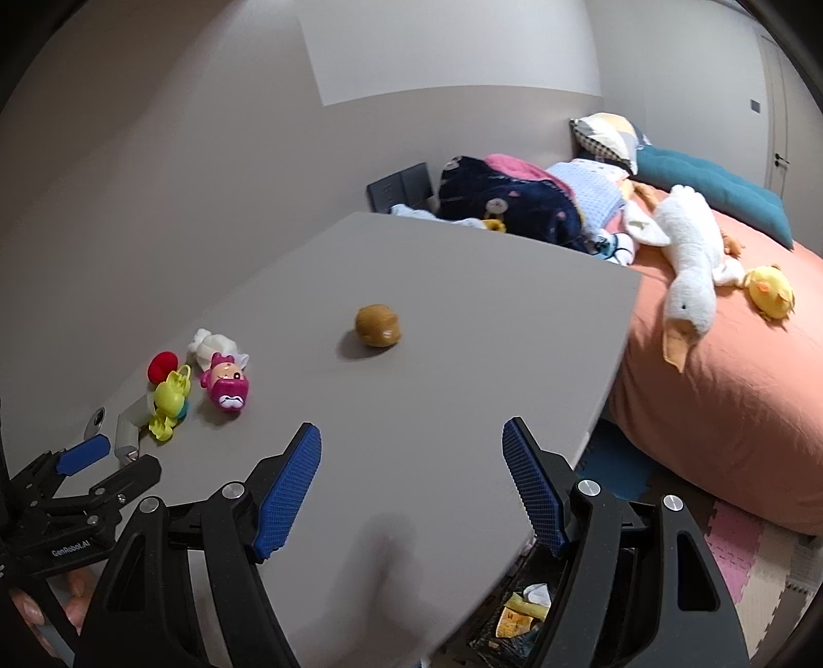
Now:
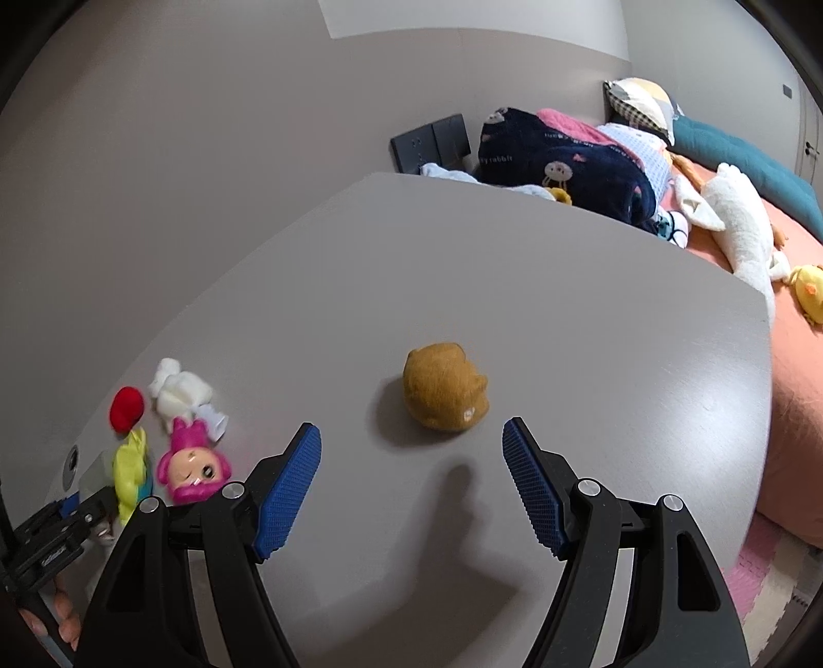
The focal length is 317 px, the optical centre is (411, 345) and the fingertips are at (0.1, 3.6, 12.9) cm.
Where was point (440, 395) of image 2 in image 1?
[370, 322]
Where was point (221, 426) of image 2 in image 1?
[244, 361]
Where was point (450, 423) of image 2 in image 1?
[377, 338]
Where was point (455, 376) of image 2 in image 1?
[379, 313]
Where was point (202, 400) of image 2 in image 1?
[230, 349]
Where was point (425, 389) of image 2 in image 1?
[363, 320]
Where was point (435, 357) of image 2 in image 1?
[371, 307]
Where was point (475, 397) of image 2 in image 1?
[390, 323]
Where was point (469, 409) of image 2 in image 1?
[388, 331]
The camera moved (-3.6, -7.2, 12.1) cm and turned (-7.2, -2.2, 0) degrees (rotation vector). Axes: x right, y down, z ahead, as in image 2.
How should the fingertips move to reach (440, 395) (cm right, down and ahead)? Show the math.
Same point in image 1: (370, 322)
Lens distortion: small
With the camera's turn undone = (370, 322) rotated by (7.2, 2.2, 0) degrees = (382, 282)
Disparity in y = 282 - 395 = -113 px
Pixels from centre = 282 - 345 = -63 px
Depth = (focal length · move down - pixels from centre · move ahead) / disparity = (317 · (-7.2) - (-63) · 12.1) / (-113) = (-2282.4 - (-762.3)) / (-113) = -1520.1 / (-113) = 13.5 cm
Right of the camera = (x - centre x) · depth / focal length = (440 - 411) · 13.5 / 317 = 1.2 cm
Down from the camera = (y - centre y) · depth / focal length = (395 - 345) · 13.5 / 317 = 2.1 cm
From the fingertips = (right, down, depth) - fingertips = (1.2, 2.1, 13.5) - (0.1, 3.6, 12.9) = (1.1, -1.5, 0.6) cm
Would the fingertips close on that exact spot? maybe
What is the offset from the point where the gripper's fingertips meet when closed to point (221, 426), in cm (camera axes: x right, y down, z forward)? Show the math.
Same point in image 1: (244, 361)
Lens distortion: too large to triangulate
Depth by eye ≈ 17.4 cm
Right of the camera ≈ -12.3 cm
Down from the camera ≈ 5.2 cm
From the fingertips = (right, down, depth) - fingertips = (-12.3, 5.2, 17.4) - (0.1, 3.6, 12.9) = (-12.4, 1.6, 4.5) cm
Would the fingertips close on that exact spot? no
